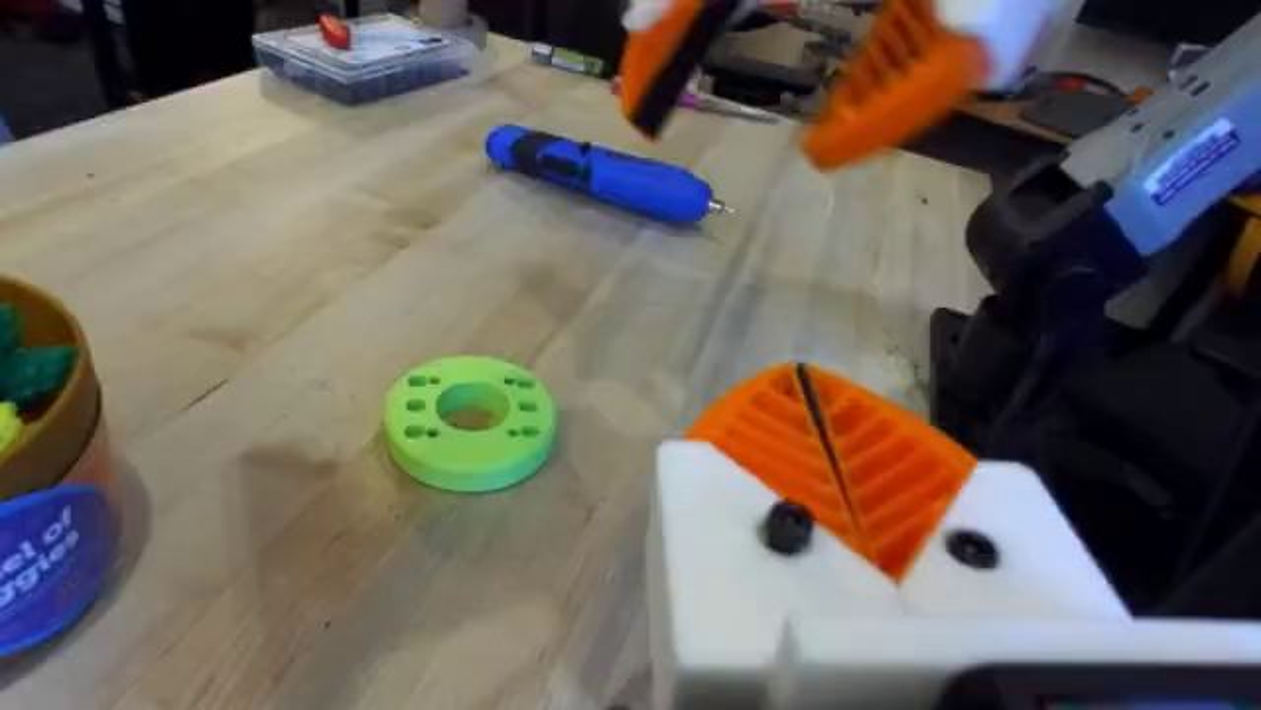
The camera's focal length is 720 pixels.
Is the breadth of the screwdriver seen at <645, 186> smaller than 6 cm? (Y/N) Y.
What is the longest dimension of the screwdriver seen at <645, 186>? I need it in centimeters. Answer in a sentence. That's around 21.8 cm.
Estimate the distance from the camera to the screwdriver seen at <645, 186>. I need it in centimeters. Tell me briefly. Somewhere near 60.3 cm.
